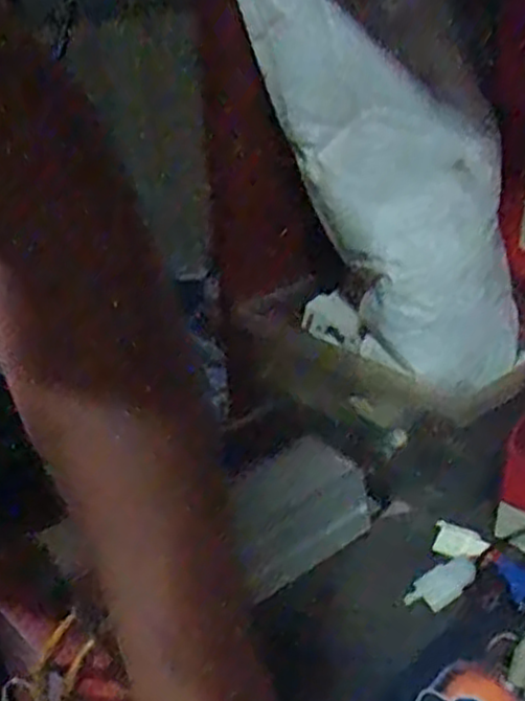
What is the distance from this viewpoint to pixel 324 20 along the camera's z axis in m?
0.445

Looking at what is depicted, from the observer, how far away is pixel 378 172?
0.452 m

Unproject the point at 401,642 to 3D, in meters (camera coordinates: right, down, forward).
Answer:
(0.065, 0.137, 0.365)

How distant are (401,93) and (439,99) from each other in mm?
27

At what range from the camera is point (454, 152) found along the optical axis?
18.22 inches

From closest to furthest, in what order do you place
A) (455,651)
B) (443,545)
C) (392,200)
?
1. (455,651)
2. (443,545)
3. (392,200)

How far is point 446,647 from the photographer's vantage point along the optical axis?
0.359 metres

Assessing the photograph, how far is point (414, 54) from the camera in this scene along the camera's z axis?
49.0 centimetres

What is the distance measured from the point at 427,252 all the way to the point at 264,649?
0.720ft

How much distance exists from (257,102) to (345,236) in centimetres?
9.0

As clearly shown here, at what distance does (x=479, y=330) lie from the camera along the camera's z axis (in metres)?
0.427

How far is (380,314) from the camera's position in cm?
44.3

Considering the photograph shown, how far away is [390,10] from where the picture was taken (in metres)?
0.490

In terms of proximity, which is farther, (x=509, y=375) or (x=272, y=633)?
(x=509, y=375)

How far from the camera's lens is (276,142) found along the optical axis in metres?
0.471

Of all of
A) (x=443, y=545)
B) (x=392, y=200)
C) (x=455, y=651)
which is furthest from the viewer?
(x=392, y=200)

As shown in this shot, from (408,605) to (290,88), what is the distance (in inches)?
11.05

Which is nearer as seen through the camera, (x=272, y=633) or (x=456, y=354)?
(x=272, y=633)

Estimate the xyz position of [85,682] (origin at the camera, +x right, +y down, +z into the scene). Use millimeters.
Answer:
(-84, 157, 373)

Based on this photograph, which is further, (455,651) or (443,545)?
(443,545)

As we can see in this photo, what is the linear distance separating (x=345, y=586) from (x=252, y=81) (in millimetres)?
278

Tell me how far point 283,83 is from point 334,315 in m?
0.134

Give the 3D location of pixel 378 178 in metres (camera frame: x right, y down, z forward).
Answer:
(0.063, -0.093, 0.449)
